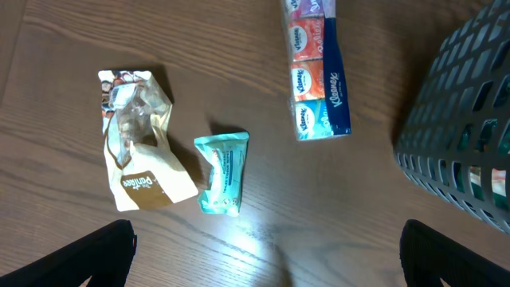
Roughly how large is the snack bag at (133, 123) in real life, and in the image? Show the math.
True size ≈ 22.6 cm
Endpoints: (118, 71), (159, 206)
Size in the image = √((159 − 118)² + (206 − 71)²) = 141 px
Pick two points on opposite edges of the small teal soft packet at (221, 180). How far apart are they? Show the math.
True size ≈ 11.6 cm
Endpoints: (221, 135), (221, 213)
Size in the image = 213 − 135 = 78 px
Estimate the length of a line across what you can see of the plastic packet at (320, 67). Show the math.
True size ≈ 6.9 cm
Endpoints: (290, 70), (342, 65)
Size in the image = √((342 − 290)² + (70 − 65)²) = 52 px
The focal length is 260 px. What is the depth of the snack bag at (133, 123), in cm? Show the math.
Distance from the camera = focal length × true size / size in the image = 260 × 22.6 / 141 = 41.7 cm
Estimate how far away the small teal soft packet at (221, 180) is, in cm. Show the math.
Distance from the camera = focal length × true size / size in the image = 260 × 11.6 / 78 = 38.7 cm
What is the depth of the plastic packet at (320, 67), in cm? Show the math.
Distance from the camera = focal length × true size / size in the image = 260 × 6.9 / 52 = 34.5 cm
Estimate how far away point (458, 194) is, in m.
0.22
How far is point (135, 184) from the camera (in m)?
0.39
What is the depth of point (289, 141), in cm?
40.8
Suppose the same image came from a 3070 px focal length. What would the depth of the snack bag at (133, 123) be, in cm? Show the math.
Distance from the camera = focal length × true size / size in the image = 3070 × 22.6 / 141 = 492.1 cm
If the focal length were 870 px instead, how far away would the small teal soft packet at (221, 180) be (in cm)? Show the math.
Distance from the camera = focal length × true size / size in the image = 870 × 11.6 / 78 = 129.4 cm
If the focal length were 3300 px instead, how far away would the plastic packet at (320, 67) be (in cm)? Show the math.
Distance from the camera = focal length × true size / size in the image = 3300 × 6.9 / 52 = 437.9 cm
